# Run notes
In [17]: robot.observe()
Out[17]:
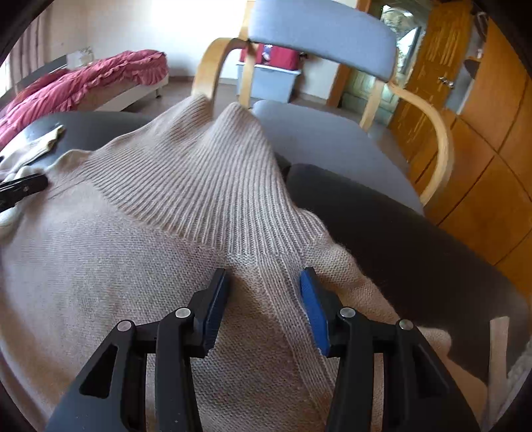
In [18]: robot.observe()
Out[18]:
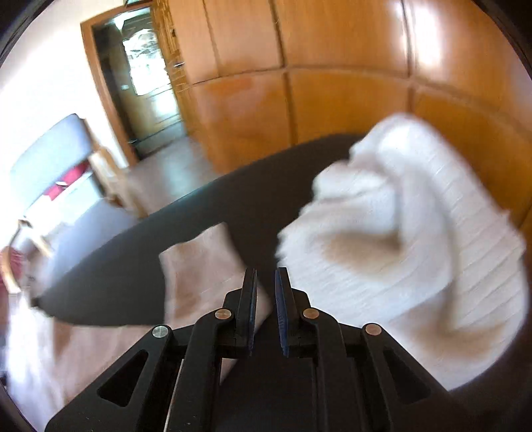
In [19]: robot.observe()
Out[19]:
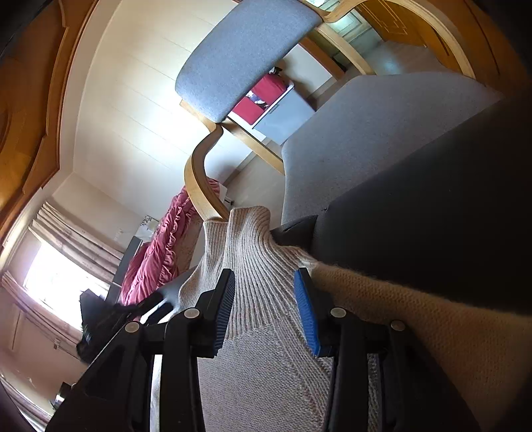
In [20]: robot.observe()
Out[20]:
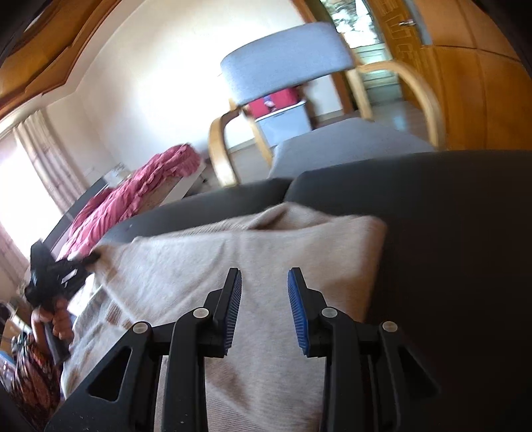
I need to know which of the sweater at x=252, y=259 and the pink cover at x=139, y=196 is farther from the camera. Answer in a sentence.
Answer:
The pink cover lies farther out.
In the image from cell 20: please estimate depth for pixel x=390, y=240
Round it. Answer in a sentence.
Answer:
The camera is 16 centimetres from pixel x=390, y=240.
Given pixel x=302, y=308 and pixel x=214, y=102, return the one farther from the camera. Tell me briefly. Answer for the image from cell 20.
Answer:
pixel x=214, y=102
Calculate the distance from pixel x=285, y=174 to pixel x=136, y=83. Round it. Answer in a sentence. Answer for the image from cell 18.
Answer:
I'd say 352 centimetres.
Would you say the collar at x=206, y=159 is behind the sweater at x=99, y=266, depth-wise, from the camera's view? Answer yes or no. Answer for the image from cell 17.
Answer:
Yes.
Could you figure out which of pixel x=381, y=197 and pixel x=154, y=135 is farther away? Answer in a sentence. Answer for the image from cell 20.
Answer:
I'd go with pixel x=154, y=135.
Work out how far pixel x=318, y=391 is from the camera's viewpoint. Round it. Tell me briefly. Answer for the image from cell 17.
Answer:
8 centimetres.
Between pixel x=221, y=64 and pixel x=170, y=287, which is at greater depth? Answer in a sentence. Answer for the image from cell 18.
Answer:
Pixel x=221, y=64 lies farther out.
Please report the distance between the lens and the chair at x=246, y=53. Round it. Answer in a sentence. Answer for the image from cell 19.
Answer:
It's about 41 centimetres away.
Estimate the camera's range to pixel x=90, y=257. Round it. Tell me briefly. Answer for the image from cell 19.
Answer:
251 centimetres.
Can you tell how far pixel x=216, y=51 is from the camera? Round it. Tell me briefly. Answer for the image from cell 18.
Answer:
Somewhere near 69 centimetres.
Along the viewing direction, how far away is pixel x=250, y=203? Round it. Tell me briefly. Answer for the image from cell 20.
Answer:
Estimated at 33 centimetres.
